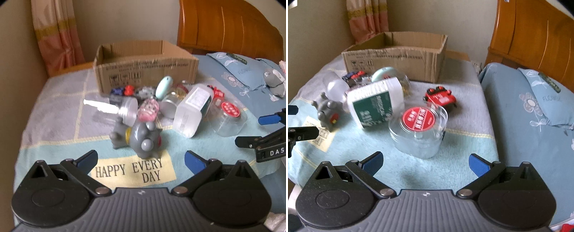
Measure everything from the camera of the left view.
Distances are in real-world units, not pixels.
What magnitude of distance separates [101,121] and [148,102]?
0.10 meters

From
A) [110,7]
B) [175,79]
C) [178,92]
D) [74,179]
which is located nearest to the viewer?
[74,179]

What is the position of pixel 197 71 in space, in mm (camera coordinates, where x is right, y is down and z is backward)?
(195, -169, -412)

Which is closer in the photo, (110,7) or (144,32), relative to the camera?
(110,7)

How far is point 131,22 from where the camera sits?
2.511 feet

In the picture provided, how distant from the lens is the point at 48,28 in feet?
1.33

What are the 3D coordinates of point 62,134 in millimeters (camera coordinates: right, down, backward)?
(-150, 27, -220)

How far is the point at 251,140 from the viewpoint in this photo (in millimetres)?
141

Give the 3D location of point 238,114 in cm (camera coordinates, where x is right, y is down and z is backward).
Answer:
(18.5, -1.1, -20.7)

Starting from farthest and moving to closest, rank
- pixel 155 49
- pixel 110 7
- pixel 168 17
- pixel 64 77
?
pixel 168 17 > pixel 110 7 > pixel 155 49 > pixel 64 77

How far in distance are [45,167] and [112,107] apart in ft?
0.52

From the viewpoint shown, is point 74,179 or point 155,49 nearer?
point 74,179

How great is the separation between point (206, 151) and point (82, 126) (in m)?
0.23

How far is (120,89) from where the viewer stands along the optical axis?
27.2 cm

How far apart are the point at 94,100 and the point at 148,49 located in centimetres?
32.6

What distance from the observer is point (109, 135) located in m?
0.22

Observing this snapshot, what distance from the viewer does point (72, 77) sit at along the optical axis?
369mm

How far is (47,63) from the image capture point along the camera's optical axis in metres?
0.57

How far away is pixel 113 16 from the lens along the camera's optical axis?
709 millimetres

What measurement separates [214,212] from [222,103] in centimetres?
24.1

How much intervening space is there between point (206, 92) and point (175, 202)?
0.20 m

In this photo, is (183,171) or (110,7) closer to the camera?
(183,171)

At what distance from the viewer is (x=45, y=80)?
2.039ft
